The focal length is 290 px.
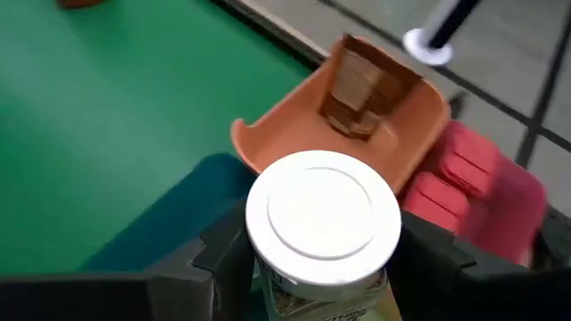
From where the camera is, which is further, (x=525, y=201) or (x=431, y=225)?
(x=525, y=201)

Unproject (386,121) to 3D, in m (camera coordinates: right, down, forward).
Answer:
(0.125, -0.052, 0.371)

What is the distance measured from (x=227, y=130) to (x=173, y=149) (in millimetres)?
66

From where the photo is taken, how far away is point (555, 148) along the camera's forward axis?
164.4 cm

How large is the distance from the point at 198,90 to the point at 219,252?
33.7 centimetres

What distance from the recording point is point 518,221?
289 mm

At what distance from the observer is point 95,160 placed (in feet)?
1.028

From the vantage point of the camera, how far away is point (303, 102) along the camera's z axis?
0.342 metres

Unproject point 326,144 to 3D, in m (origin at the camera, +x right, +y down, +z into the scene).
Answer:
(0.045, -0.021, 0.352)

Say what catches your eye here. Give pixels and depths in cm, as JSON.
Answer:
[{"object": "white-capped spice jar", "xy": [323, 222], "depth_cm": 8.3}]

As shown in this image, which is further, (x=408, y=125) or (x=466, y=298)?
(x=408, y=125)

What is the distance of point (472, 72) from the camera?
1.819m

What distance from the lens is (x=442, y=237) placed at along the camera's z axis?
74 millimetres

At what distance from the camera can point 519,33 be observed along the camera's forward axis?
2090 millimetres

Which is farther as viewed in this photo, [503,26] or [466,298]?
[503,26]

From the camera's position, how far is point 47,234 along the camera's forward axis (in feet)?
0.905

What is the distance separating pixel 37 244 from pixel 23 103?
0.165 meters

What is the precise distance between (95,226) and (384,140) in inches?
13.26
